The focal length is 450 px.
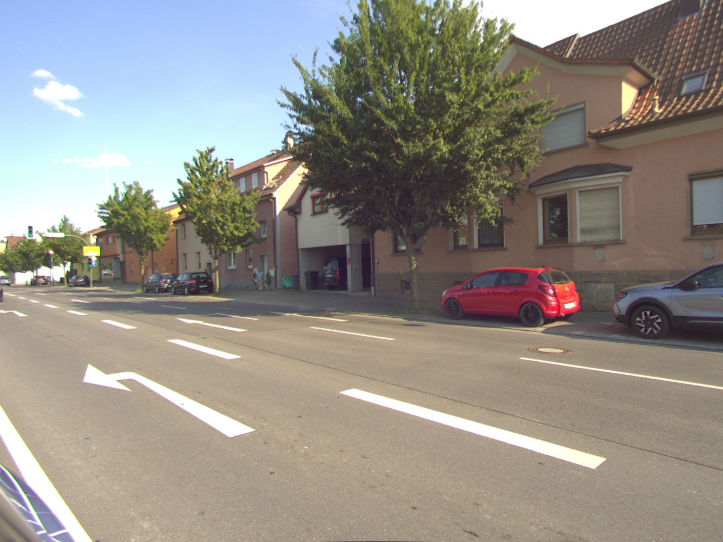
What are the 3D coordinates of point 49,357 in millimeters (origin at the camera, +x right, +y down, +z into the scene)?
(-6012, 1617, 8972)

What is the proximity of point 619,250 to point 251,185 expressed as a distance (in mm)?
25601

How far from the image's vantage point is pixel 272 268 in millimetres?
29186

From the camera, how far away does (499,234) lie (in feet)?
52.8

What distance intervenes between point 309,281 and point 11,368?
18697 millimetres

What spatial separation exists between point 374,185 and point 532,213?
533 cm

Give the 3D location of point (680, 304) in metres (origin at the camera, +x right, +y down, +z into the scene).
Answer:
(6.19, 0.64, 8.51)

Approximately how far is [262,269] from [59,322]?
15.4 metres

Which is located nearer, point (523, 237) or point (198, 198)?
point (523, 237)

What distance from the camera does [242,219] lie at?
2646cm

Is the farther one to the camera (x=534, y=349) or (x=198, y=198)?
(x=198, y=198)

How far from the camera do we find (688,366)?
6805 mm

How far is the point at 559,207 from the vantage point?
16.2 metres

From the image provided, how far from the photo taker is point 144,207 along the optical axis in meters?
37.8

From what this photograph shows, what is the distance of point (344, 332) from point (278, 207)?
18568mm

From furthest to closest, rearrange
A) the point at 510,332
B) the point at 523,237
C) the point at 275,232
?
the point at 275,232, the point at 523,237, the point at 510,332

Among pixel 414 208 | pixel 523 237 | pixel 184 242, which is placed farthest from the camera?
pixel 184 242

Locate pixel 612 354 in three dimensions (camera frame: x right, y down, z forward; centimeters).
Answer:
(455, 147, 798)

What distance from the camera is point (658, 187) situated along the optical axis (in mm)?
11707

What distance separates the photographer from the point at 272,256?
29.1 meters

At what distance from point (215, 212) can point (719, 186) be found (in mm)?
22948

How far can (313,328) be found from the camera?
42.3 feet

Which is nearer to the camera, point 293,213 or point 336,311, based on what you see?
point 336,311
